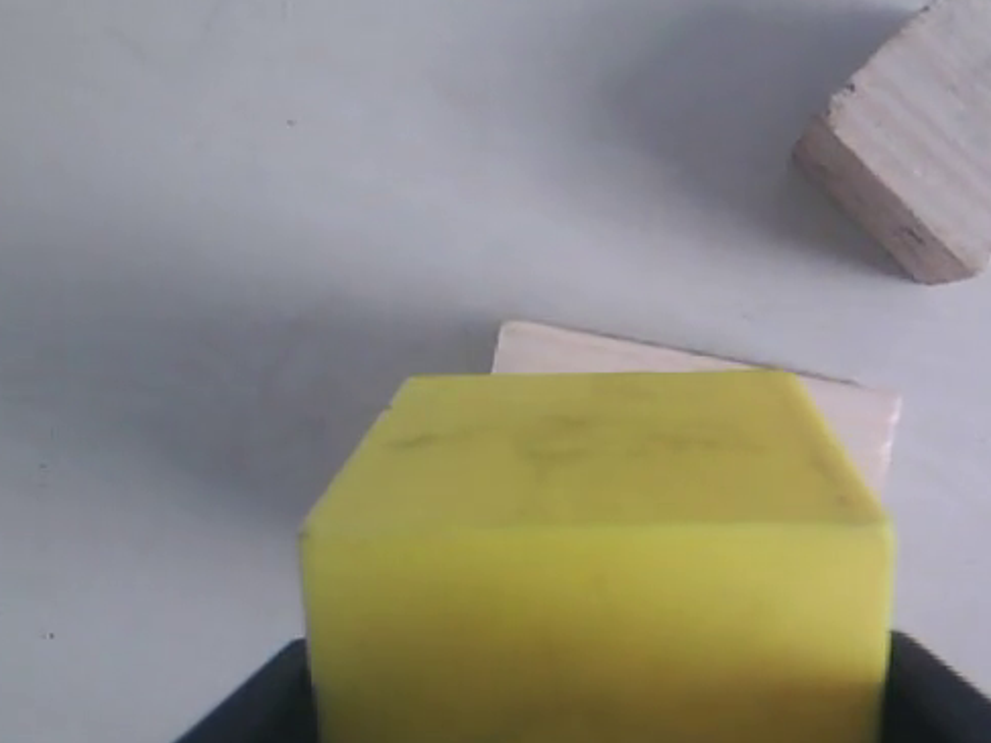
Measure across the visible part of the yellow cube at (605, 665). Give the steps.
Actual size ≈ 5.4 cm
Endpoints: (312, 665), (884, 665)
Apparent size = 884 − 312 = 572 px
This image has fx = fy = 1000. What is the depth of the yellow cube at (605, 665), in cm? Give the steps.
Depth = focal length × actual size ÷ apparent size = 1000 × 5.4 ÷ 572 = 9.4 cm
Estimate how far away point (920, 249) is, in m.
0.24
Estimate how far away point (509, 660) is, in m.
0.09
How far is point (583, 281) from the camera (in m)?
0.28
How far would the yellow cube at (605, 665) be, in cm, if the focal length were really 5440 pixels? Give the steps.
Depth = focal length × actual size ÷ apparent size = 5440 × 5.4 ÷ 572 = 51.4 cm
